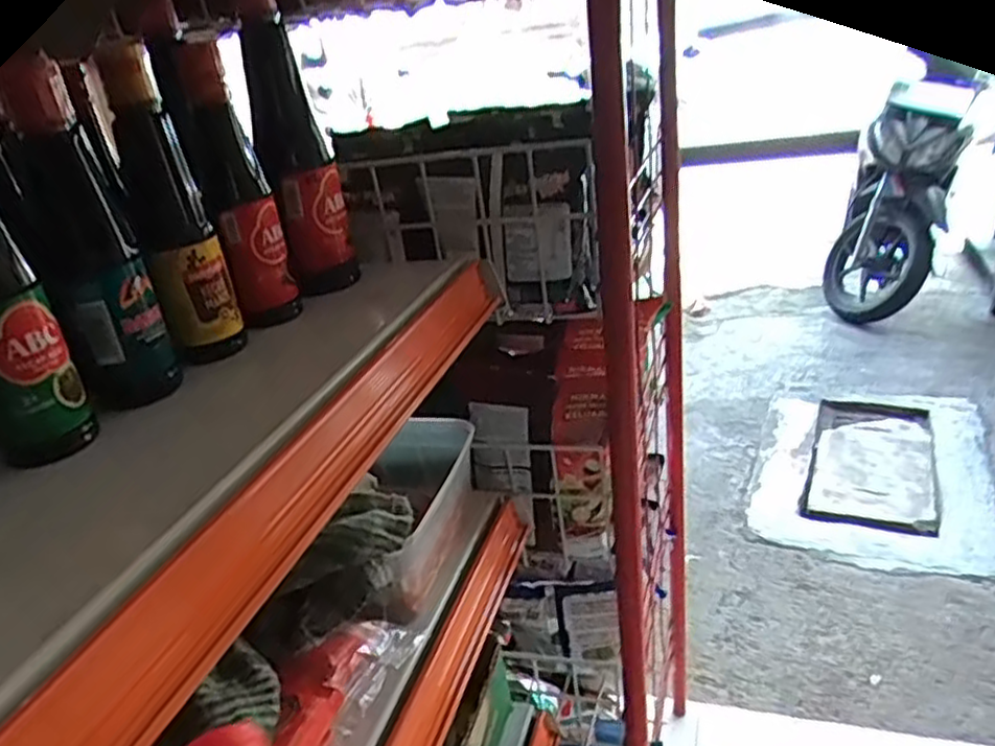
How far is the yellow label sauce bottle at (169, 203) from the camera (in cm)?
39.8
